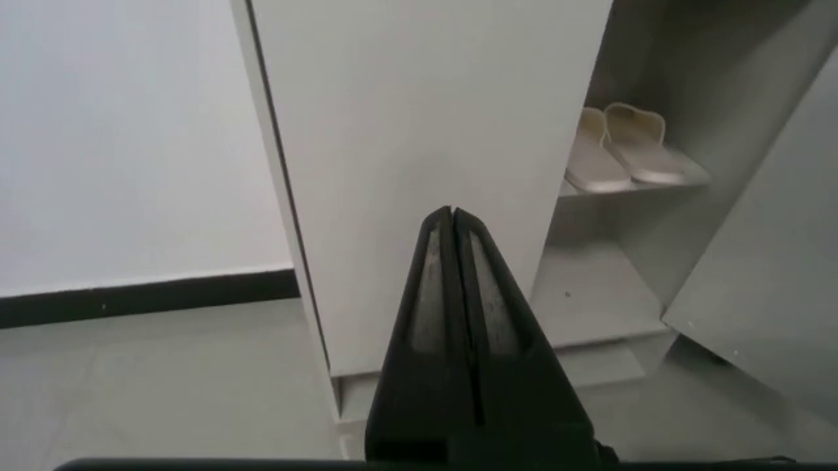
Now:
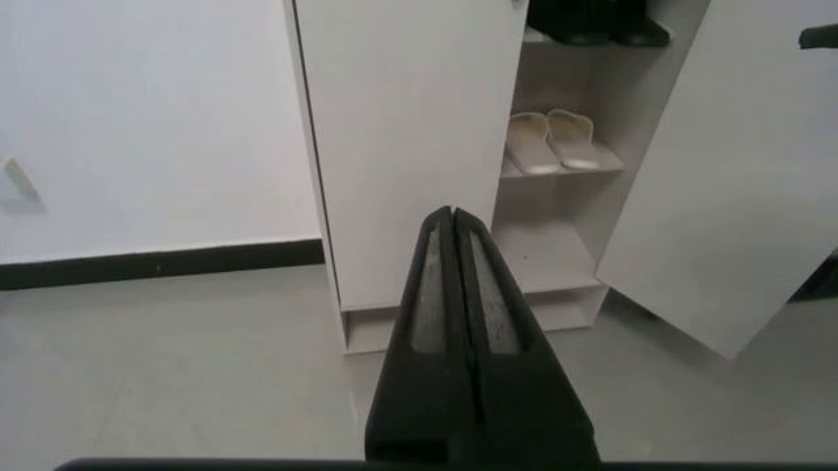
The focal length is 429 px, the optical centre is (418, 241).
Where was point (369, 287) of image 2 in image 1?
[368, 346]
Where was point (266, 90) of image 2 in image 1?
[227, 79]
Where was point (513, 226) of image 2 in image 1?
[550, 256]
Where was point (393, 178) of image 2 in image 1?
[402, 205]
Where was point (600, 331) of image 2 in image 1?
[659, 384]
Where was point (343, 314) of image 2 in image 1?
[334, 379]
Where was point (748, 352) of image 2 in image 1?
out of view
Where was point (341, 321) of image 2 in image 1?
[331, 385]
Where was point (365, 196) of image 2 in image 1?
[362, 231]
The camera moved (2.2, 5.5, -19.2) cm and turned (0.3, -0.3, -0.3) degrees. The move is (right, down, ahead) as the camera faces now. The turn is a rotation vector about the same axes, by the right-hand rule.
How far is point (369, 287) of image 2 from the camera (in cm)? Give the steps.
In image 1: (368, 346)
Lens distortion: small
Without the rotation = (368, 346) rotated by (-0.3, 0.3, 0.3) degrees = (370, 348)
Shift in y = 348 - 287 = 61 px
Pixels from centre = 348 - 241 = 107 px
Depth = (focal length * move down - pixels from centre * move ahead) / shift = (429 * 5.5 - 107 * (-19.2)) / 61 = (2359.5 - (-2054.4)) / 61 = 4413.9 / 61 = 72.4 cm
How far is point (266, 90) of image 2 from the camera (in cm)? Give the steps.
In image 1: (227, 79)
Lens distortion: small
Without the rotation = (227, 79) rotated by (-0.3, 0.3, 0.3) degrees = (231, 81)
Shift in x = 231 - 266 = -35 px
Pixels from centre = 231 - 418 = -187 px
Depth = (focal length * move right - pixels from centre * move ahead) / shift = (429 * 2.2 - (-187) * (-19.2)) / (-35) = (943.8 - 3590.4) / (-35) = -2646.6 / (-35) = 75.6 cm
